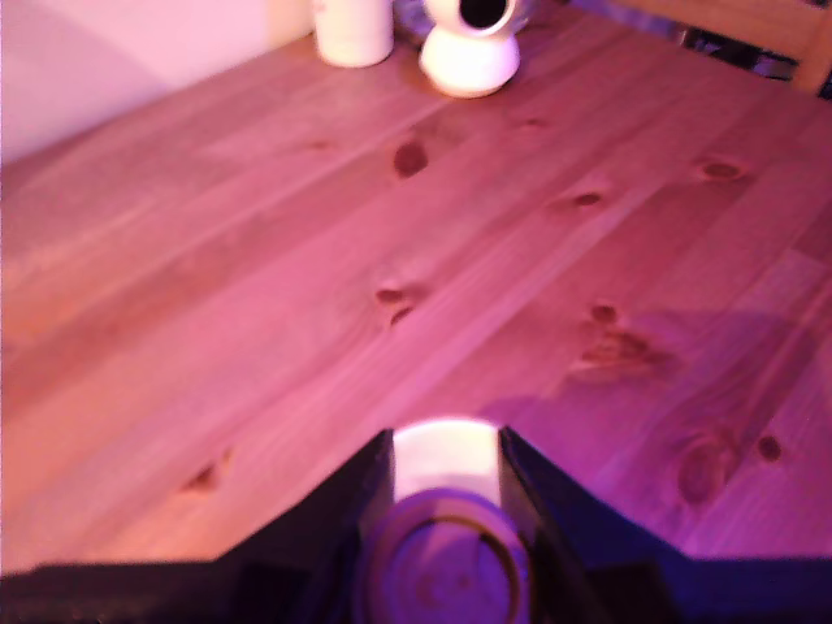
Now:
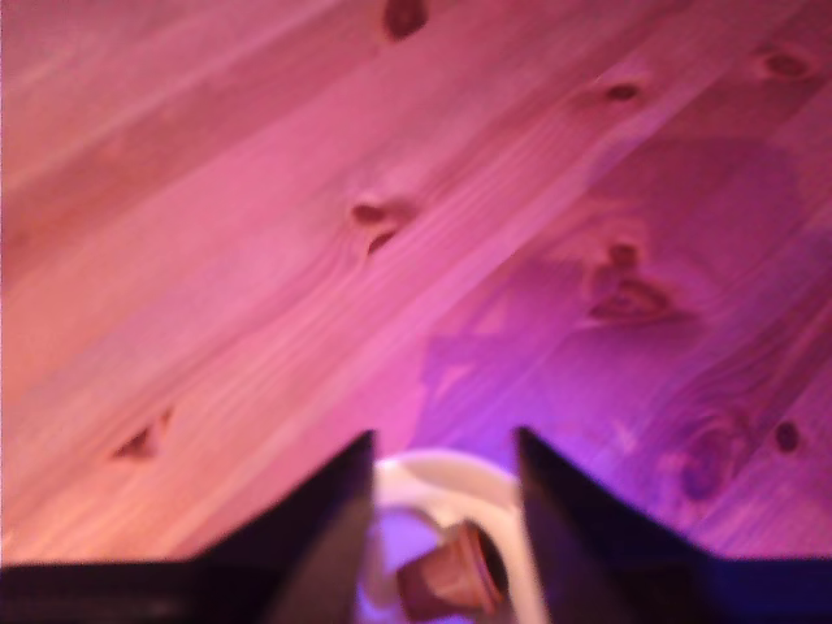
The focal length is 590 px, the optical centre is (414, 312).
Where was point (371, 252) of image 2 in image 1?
[393, 323]
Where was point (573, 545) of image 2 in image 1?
on the gripper
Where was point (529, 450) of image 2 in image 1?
on the gripper
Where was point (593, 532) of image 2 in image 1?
on the gripper
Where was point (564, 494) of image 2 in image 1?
on the gripper
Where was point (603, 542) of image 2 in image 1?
on the gripper
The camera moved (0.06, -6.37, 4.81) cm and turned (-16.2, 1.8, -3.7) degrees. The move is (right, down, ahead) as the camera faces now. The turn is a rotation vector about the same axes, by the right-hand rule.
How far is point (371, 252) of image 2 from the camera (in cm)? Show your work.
Same point in image 1: (393, 323)
Lens distortion: small
Without the rotation = (393, 323) rotated by (16.2, -1.8, 3.7) degrees = (378, 150)
Disparity in y = 150 - 252 = -102 px
Pixels from centre = 150 - 312 = -162 px
Depth = (focal length * move down - pixels from centre * move ahead) / disparity = (590 * (-6.37) - (-162) * 4.81) / (-102) = (-3758.3 - (-779.22)) / (-102) = -2979.08 / (-102) = 29.2 cm
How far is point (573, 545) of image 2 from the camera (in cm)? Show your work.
Same point in image 1: it moves with the camera, so can't triangulate
Estimated depth ≈ 9.1 cm
